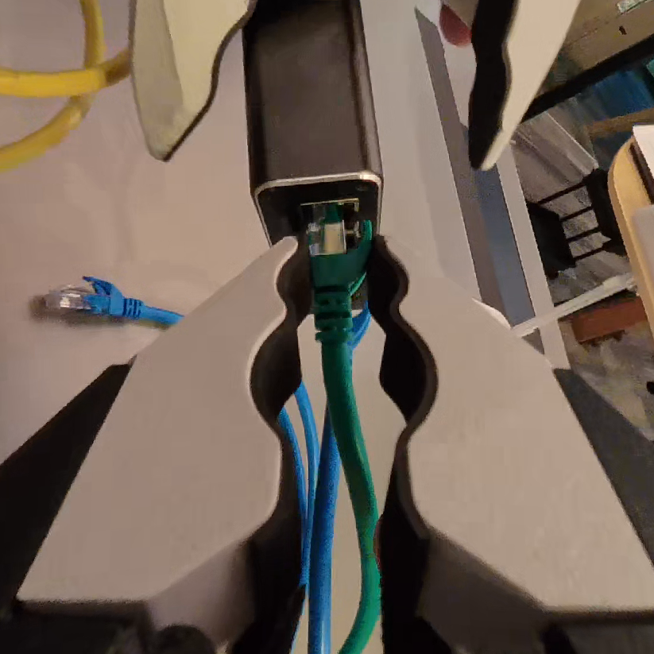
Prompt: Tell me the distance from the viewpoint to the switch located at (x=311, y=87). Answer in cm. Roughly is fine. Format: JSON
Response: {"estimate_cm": 14}

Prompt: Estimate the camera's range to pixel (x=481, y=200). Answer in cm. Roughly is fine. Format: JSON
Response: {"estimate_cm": 66}

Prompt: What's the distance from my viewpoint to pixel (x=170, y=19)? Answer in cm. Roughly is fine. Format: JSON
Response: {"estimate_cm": 13}

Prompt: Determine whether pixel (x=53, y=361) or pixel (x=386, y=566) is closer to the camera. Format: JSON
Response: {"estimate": "pixel (x=386, y=566)"}

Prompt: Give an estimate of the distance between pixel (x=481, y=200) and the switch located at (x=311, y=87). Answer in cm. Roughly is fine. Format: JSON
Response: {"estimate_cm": 55}

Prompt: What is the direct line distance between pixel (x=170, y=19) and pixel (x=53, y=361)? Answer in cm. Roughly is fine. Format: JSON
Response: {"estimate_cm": 16}

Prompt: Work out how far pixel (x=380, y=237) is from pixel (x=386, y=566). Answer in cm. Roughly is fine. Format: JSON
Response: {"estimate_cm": 7}

